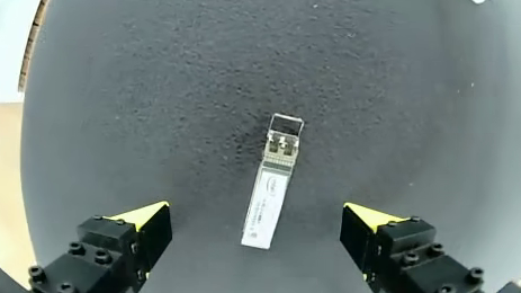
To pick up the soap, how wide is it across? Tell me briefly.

This photo doesn't show any soap.

Find the optical module and give the pixel.

272,184

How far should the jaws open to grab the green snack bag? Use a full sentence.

This image doesn't seem to have a green snack bag in it.

